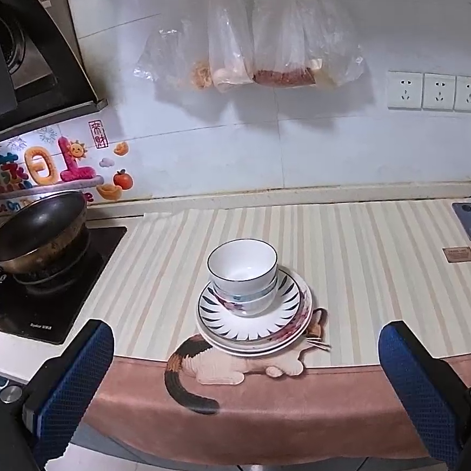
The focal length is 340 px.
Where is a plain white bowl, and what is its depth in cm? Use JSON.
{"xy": [242, 267], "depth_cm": 61.1}
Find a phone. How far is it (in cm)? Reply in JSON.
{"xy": [470, 219], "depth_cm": 76.0}
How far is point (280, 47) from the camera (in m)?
0.615
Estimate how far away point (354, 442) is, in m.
0.496
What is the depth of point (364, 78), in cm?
70.6
